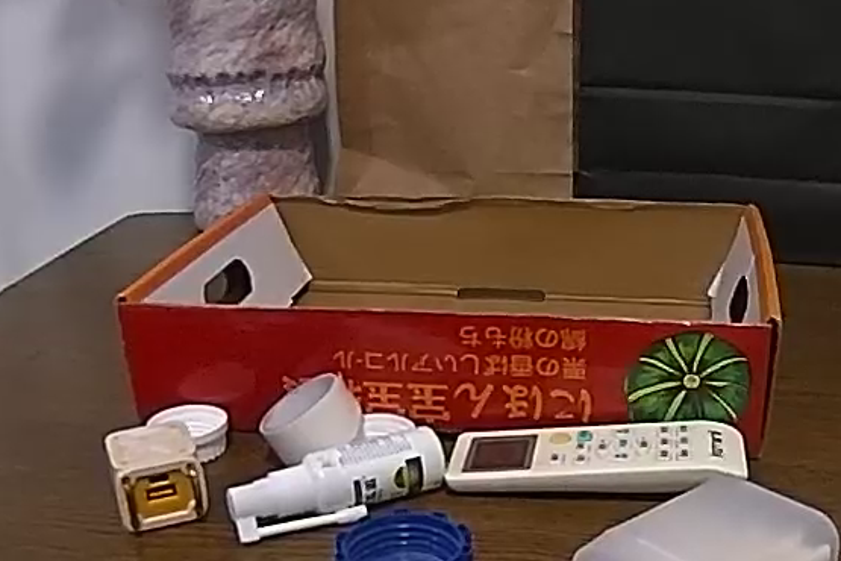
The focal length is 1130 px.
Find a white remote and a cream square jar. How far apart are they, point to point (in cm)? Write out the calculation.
White remote: pixel (600, 458), depth ≈ 49.7 cm
Cream square jar: pixel (153, 488), depth ≈ 47.0 cm
Difference in the image plane ≈ 19.5 cm
Depth difference = 49.7 - 47.0 = 2.7 cm
Distance = √(difference in the image plane² + depth difference²) = √(19.5² + 2.7²) = 19.7 cm
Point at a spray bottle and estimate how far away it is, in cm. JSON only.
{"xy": [343, 481], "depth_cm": 47.6}
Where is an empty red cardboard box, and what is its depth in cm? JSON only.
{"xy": [381, 360], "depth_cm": 53.3}
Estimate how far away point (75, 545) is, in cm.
46.4
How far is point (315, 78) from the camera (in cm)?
87.9
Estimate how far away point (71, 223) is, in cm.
104.2
